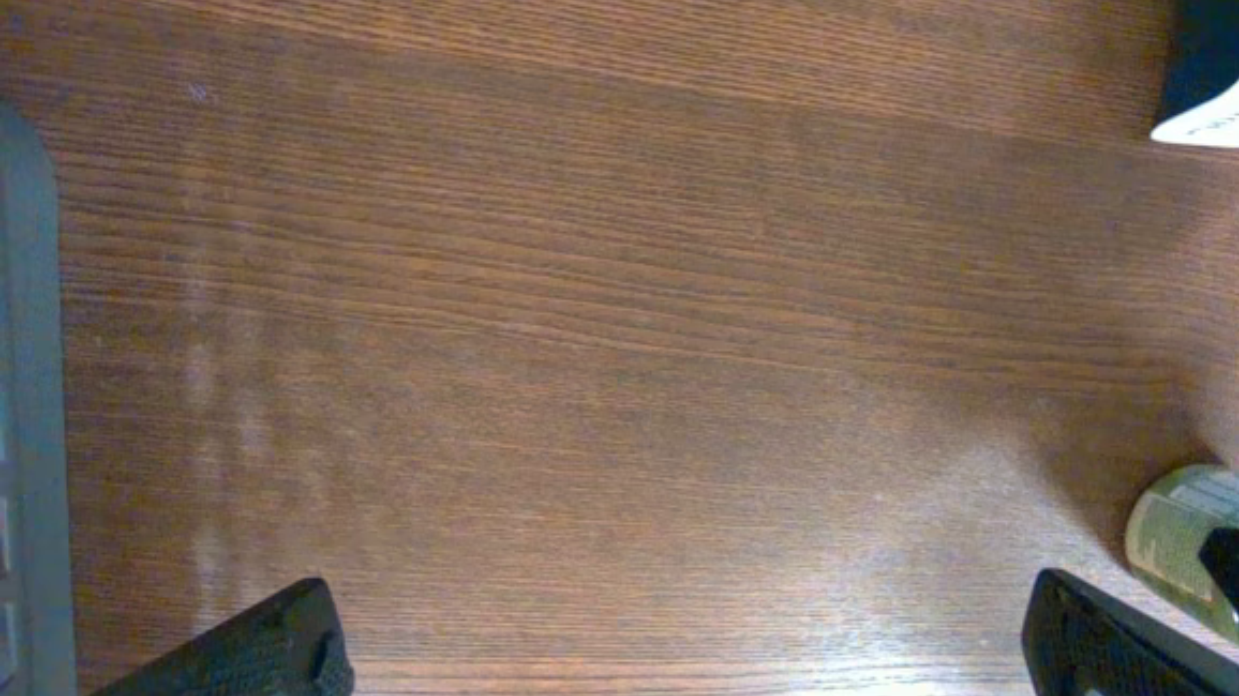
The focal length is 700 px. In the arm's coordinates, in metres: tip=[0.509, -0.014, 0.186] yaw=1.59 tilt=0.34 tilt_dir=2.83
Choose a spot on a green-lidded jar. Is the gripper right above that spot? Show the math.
Green-lidded jar: at (1203, 497)
Going straight down, the gripper lands at: (632, 386)
Error right in the image ≈ 0.240 m
Error up in the image ≈ -0.044 m
Image right, in the arm's axes = (cos(yaw), sin(yaw)) = (cos(1.59), sin(1.59)) = (-0.019, 1.000)
Image up, in the arm's axes = (-sin(yaw), cos(yaw)) = (-1.000, -0.019)
Move = error right × image right + error up × image up = 0.240 × (-0.019, 1.000) + (-0.044) × (-1.000, -0.019) = (0.039, 0.241) m
Goal = tip + move = (0.509, -0.014) + (0.039, 0.241) = (0.548, 0.227) m
Length of the move = √(0.039² + 0.241²) = 0.244 m
Lined up (within 0.02 m)? 0.244 ≥ 0.02, so no
